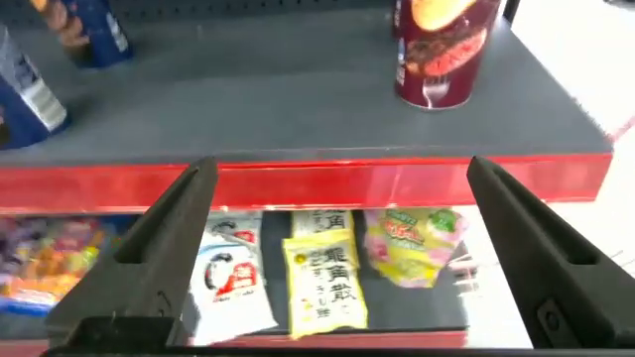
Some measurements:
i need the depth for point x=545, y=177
0.247m.
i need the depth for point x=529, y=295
0.087m.
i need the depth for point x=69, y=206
0.288m.
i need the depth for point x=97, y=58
0.363m.
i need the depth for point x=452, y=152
0.247m.
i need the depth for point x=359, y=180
0.256m.
